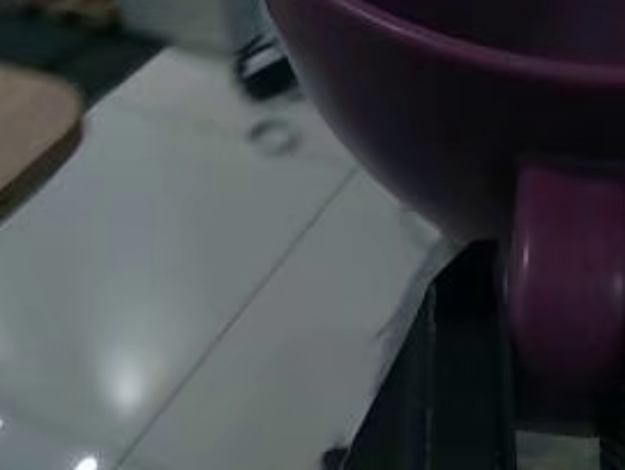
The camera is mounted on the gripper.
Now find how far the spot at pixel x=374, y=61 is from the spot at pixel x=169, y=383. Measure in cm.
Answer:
113.7
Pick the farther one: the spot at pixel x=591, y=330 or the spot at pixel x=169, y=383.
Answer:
spot at pixel x=169, y=383
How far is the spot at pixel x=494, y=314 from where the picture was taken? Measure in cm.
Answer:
8.7
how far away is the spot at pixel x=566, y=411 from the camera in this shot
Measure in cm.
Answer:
8.7
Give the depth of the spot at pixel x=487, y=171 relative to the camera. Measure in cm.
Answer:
9.6
